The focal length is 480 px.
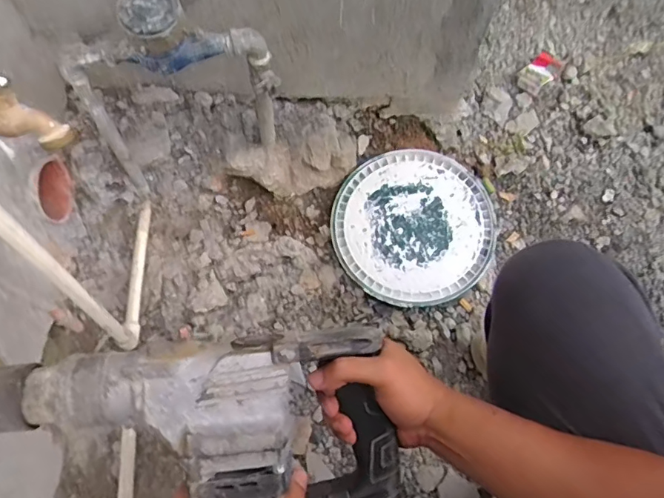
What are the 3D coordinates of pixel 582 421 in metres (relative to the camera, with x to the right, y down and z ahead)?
(0.198, 0.136, 0.380)

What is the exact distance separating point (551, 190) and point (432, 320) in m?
0.34

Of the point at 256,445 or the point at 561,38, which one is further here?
the point at 561,38

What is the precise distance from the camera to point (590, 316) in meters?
0.39

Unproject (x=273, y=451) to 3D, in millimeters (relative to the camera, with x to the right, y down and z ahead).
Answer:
(-46, 161, 382)

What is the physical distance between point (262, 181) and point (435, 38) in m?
0.38

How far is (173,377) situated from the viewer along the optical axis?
0.39 metres

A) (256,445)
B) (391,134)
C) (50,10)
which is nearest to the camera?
(256,445)

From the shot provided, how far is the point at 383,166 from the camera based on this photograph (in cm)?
93.5

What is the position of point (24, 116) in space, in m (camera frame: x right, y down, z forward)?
(-0.217, -0.093, 0.339)

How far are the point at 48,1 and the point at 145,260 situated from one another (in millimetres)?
422

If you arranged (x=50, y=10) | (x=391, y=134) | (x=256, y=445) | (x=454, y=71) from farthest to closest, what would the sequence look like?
(x=391, y=134) → (x=454, y=71) → (x=50, y=10) → (x=256, y=445)

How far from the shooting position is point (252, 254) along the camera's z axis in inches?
34.93

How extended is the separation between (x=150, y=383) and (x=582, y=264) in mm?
373

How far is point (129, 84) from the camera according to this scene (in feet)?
2.79

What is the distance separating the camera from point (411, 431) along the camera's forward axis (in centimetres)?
41.8

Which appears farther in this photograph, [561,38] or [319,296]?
[561,38]

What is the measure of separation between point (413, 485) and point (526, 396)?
0.43 meters

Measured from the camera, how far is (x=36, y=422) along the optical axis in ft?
1.28

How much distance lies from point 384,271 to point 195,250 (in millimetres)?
351

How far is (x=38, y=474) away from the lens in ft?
2.35

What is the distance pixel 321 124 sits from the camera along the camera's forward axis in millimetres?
892
